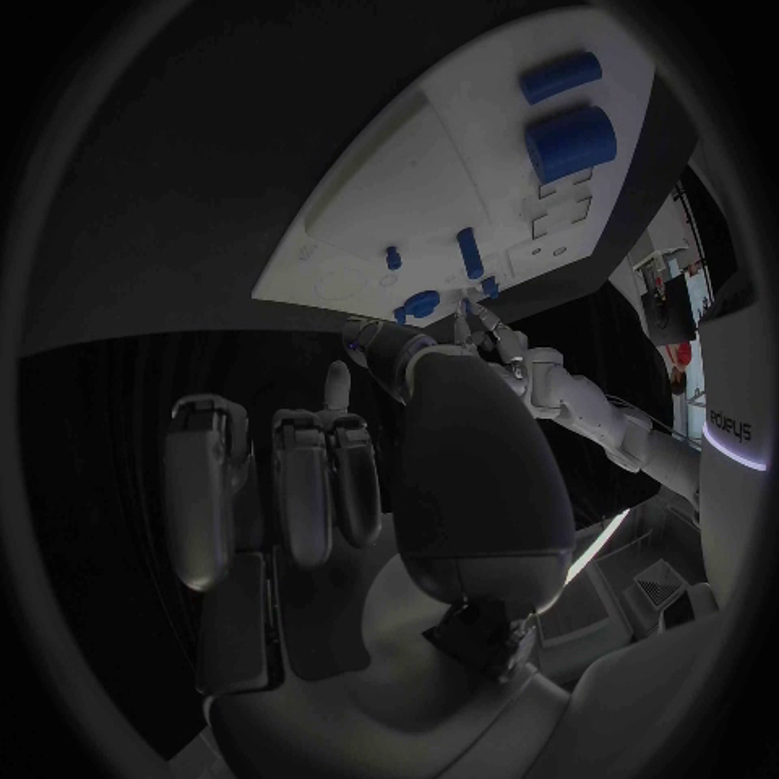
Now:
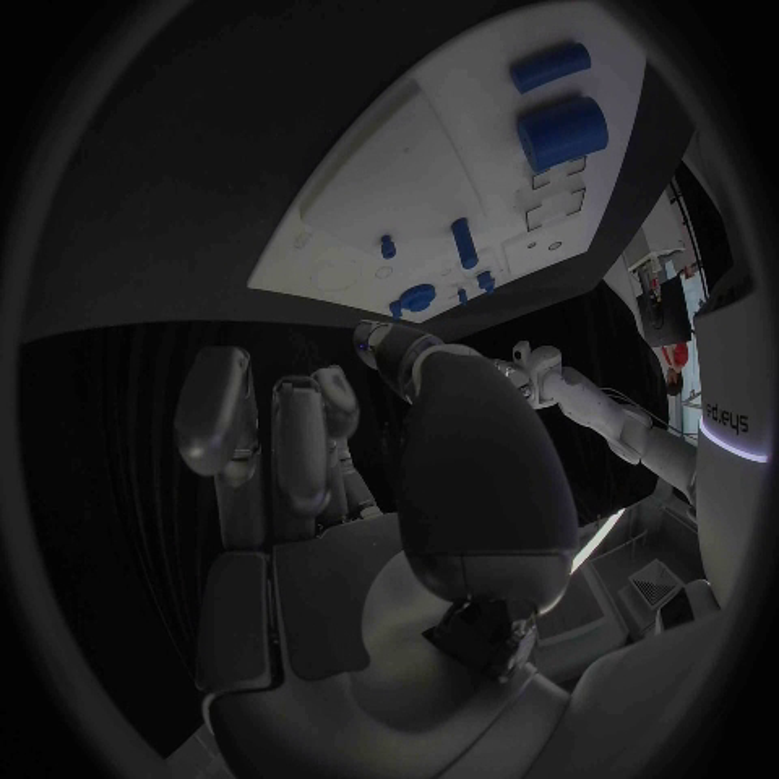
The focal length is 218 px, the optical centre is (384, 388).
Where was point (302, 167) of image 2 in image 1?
[306, 180]
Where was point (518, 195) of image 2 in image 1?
[524, 204]
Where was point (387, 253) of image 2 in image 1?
[392, 265]
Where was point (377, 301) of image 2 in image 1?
[381, 307]
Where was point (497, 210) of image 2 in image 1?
[502, 218]
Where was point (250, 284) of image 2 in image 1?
[255, 295]
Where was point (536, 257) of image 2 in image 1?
[540, 262]
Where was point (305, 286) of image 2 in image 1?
[310, 296]
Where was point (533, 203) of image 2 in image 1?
[539, 212]
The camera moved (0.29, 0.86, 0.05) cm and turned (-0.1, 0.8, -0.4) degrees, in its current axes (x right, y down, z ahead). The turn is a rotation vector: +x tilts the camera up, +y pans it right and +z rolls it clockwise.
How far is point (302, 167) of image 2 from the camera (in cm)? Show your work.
Match in image 1: (306, 180)
Lens distortion: too large to triangulate
Depth by eye ≈ 11.4 cm
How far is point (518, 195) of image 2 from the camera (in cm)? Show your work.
Match in image 1: (524, 204)
Lens distortion: too large to triangulate
Depth by eye ≈ 15.8 cm
